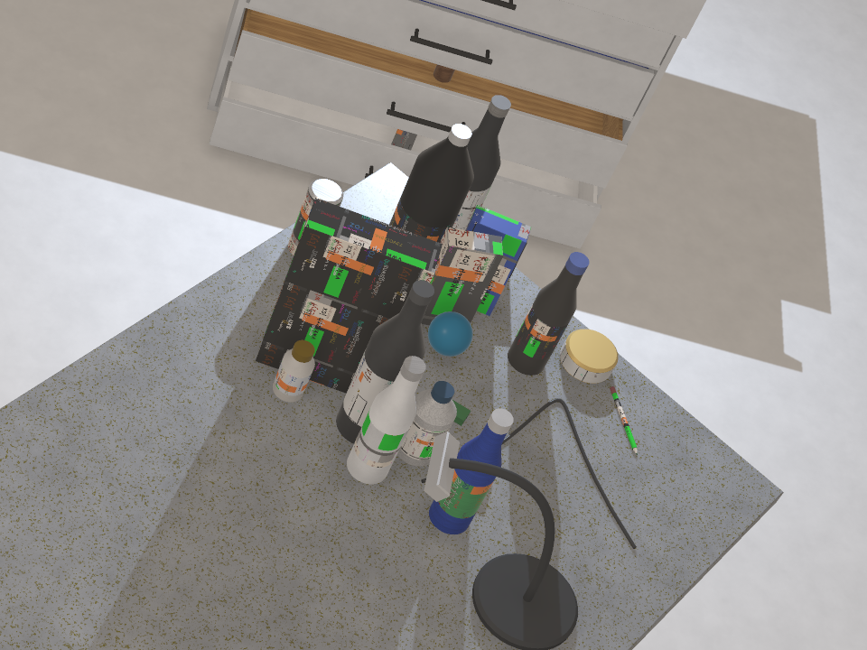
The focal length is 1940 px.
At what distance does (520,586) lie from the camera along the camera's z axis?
263.3cm

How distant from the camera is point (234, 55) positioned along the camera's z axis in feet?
12.784

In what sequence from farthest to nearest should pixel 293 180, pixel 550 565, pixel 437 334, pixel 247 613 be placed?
1. pixel 293 180
2. pixel 437 334
3. pixel 550 565
4. pixel 247 613

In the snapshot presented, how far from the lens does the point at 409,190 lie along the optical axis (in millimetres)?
2812

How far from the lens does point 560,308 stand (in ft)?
9.210

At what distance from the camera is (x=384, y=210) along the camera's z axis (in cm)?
304.7

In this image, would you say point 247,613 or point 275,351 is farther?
point 275,351

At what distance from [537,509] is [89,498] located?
2.088 ft

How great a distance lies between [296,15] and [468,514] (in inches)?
57.79

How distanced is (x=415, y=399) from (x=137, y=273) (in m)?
1.130

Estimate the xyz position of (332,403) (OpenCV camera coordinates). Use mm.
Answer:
(-144, 111, 2764)

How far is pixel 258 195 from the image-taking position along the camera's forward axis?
3887 mm

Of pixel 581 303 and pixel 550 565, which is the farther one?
pixel 581 303

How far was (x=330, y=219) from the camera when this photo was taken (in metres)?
2.585

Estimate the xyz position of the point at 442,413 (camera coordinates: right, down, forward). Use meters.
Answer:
(0.012, 0.121, 2.664)

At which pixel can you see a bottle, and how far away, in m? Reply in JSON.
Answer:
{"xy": [547, 319], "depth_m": 2.821}

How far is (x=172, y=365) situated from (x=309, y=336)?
0.198 m

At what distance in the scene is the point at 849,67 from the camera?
4.784 meters
